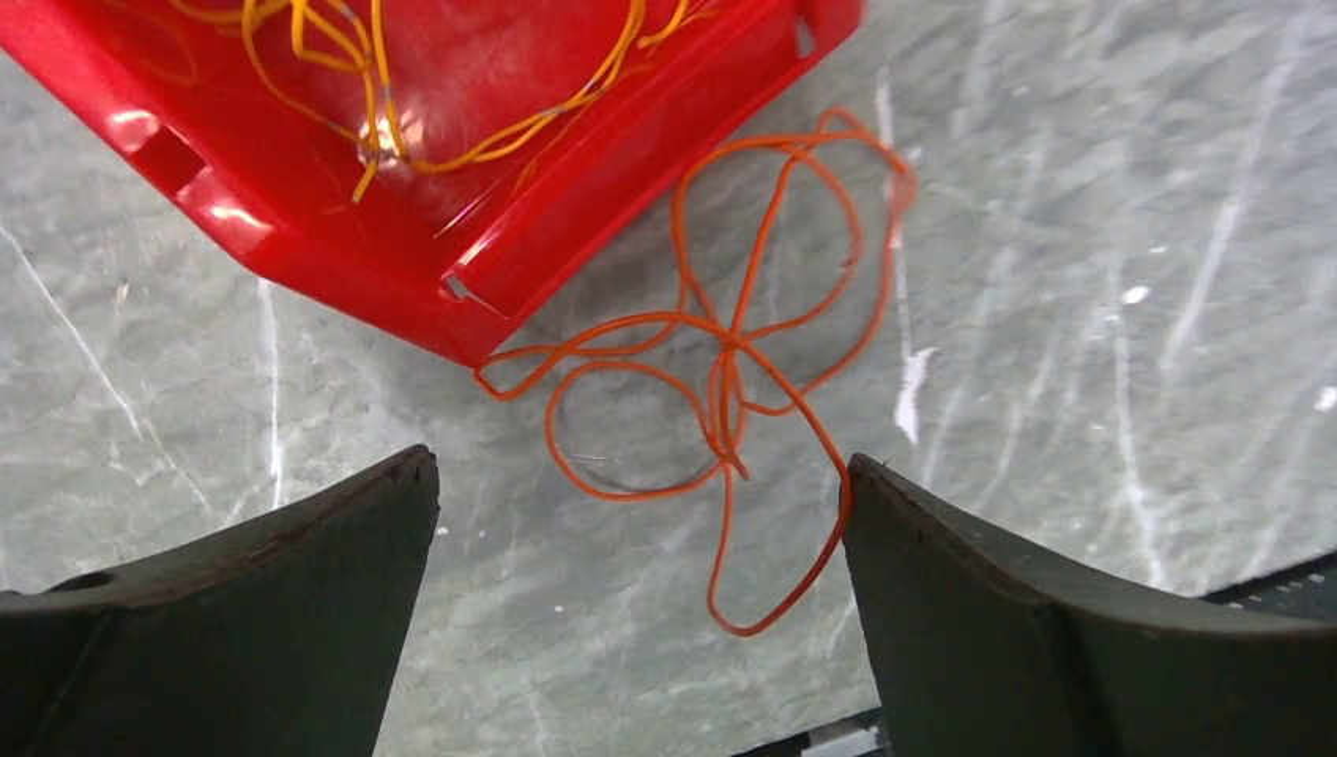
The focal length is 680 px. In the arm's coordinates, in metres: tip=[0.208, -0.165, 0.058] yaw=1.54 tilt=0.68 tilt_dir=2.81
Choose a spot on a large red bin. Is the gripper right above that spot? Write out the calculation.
Large red bin: pixel (439, 259)
Going straight down, the gripper lands at: (605, 402)
Offset right in the picture ≈ -0.040 m
Offset up in the picture ≈ 0.044 m
Picture right, in the arm's axes = (cos(yaw), sin(yaw)) = (cos(1.54), sin(1.54)) = (0.031, 1.000)
Picture up, in the arm's axes = (-sin(yaw), cos(yaw)) = (-1.000, 0.031)
Move = offset right × picture right + offset up × picture up = -0.040 × (0.031, 1.000) + 0.044 × (-1.000, 0.031) = (-0.045, -0.039) m
Target = tip + move = (0.208, -0.165) + (-0.045, -0.039) = (0.163, -0.204) m
Length of the move = √((-0.045)² + (-0.039)²) = 0.060 m
Lined up (within 0.02 m)? 0.060 ≥ 0.02, so no
